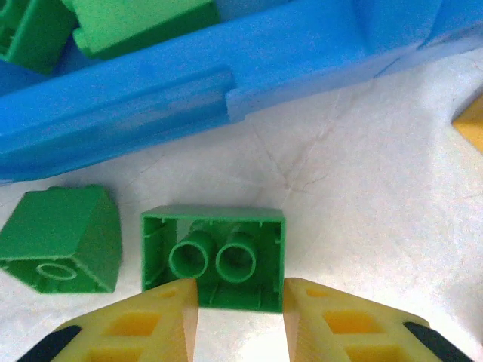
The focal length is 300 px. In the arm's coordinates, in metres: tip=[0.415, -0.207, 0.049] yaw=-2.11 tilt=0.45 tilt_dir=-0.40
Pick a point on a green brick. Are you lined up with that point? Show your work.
Green brick: at (116, 28)
Spot straight below the gripper: (240, 286)
Gap right in the image: about -0.033 m
Gap up in the image: about 0.079 m
Image right, in the arm's axes = (cos(yaw), sin(yaw)) = (cos(-2.11), sin(-2.11)) = (-0.513, -0.858)
Image up, in the arm's axes = (-sin(yaw), cos(yaw)) = (0.858, -0.513)
Move = gap right * image right + gap up * image up = -0.033 * (-0.513, -0.858) + 0.079 * (0.858, -0.513) = (0.085, -0.012) m
New position = tip + move = (0.415, -0.207) + (0.085, -0.012) = (0.500, -0.219) m
Distance to move = sqrt(0.085^2 + (-0.012)^2) = 0.086 m
Lined up (within 0.02 m)? 0.086 >= 0.02, so no
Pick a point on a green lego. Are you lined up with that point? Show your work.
Green lego: at (61, 246)
Spot straight below the gripper: (240, 286)
Gap right in the image: about -0.057 m
Gap up in the image: about 0.015 m
Image right, in the arm's axes = (cos(yaw), sin(yaw)) = (cos(-2.11), sin(-2.11)) = (-0.513, -0.858)
Image up, in the arm's axes = (-sin(yaw), cos(yaw)) = (0.858, -0.513)
Move = gap right * image right + gap up * image up = -0.057 * (-0.513, -0.858) + 0.015 * (0.858, -0.513) = (0.042, 0.041) m
New position = tip + move = (0.415, -0.207) + (0.042, 0.041) = (0.457, -0.166) m
Distance to move = sqrt(0.042^2 + 0.041^2) = 0.059 m
Lined up (within 0.02 m)? 0.059 >= 0.02, so no
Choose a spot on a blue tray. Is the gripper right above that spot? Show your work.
Blue tray: at (281, 50)
Spot straight below the gripper: (240, 286)
Gap right in the image: about 0.011 m
Gap up in the image: about 0.061 m
Image right, in the arm's axes = (cos(yaw), sin(yaw)) = (cos(-2.11), sin(-2.11)) = (-0.513, -0.858)
Image up, in the arm's axes = (-sin(yaw), cos(yaw)) = (0.858, -0.513)
Move = gap right * image right + gap up * image up = 0.011 * (-0.513, -0.858) + 0.061 * (0.858, -0.513) = (0.047, -0.041) m
New position = tip + move = (0.415, -0.207) + (0.047, -0.041) = (0.462, -0.248) m
Distance to move = sqrt(0.047^2 + (-0.041)^2) = 0.062 m
Lined up (within 0.02 m)? 0.062 >= 0.02, so no
